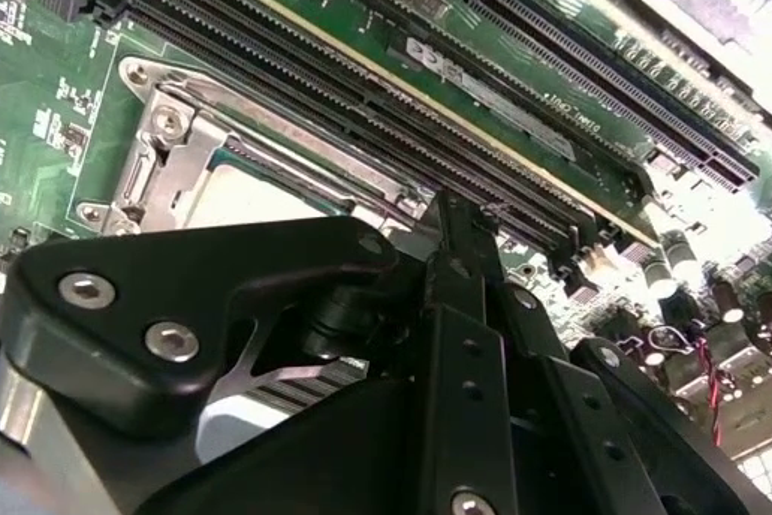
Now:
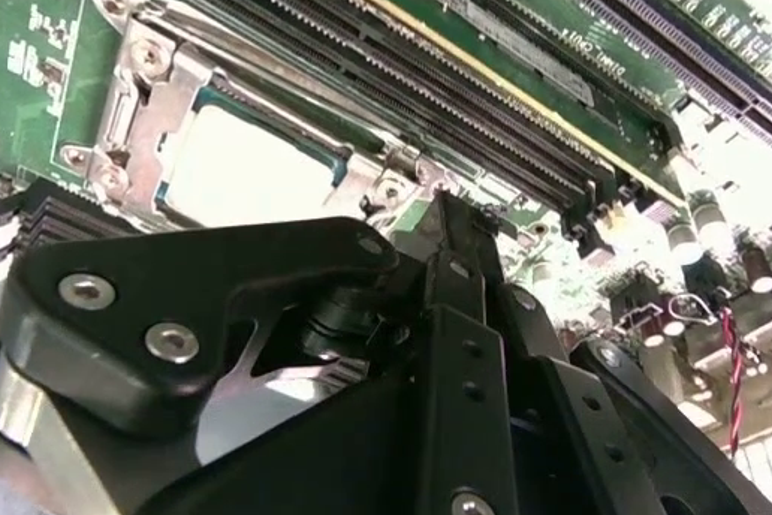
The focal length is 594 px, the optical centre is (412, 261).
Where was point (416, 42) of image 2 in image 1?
[413, 106]
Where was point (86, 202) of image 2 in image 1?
hidden
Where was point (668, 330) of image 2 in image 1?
[649, 360]
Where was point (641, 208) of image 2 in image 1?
[619, 249]
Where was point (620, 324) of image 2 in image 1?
hidden
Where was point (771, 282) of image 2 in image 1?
[740, 313]
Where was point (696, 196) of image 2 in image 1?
[668, 236]
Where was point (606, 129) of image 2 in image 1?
[587, 180]
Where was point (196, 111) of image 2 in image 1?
[211, 170]
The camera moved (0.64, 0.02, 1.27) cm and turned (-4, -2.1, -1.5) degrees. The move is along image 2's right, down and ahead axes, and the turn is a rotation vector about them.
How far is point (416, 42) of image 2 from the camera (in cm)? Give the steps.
Same point in image 1: (413, 106)
Lens distortion: small
With the camera's turn undone = (413, 106) rotated by (4, 2.1, 1.5) degrees = (440, 61)
Parallax in x = 440 - 416 = 24 px
Pixels from centre = 440 - 412 = 28 px
Depth = (focal length * move right - pixels from centre * move ahead) / parallax = (594 * 0.64 - 28 * 1.27) / 24 = (380.16 - 35.56) / 24 = 344.6 / 24 = 14.4 cm
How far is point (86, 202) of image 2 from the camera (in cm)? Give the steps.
Same point in image 1: hidden, so can't triangulate
Depth by eye ≈ 18.9 cm
